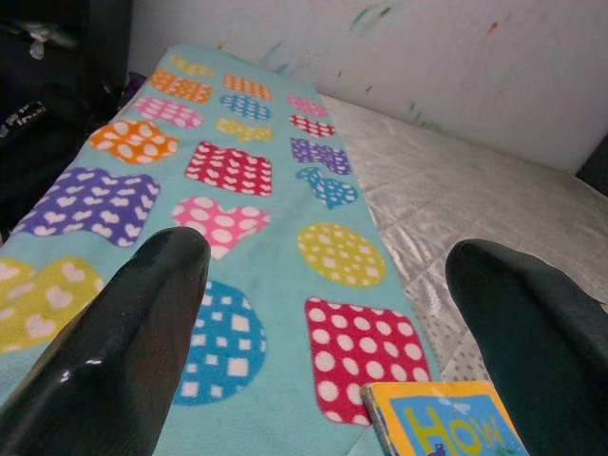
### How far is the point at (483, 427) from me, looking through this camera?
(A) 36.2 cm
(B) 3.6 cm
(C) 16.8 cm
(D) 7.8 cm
A

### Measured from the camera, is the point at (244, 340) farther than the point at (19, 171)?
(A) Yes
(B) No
B

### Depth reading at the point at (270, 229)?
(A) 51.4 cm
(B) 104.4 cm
A

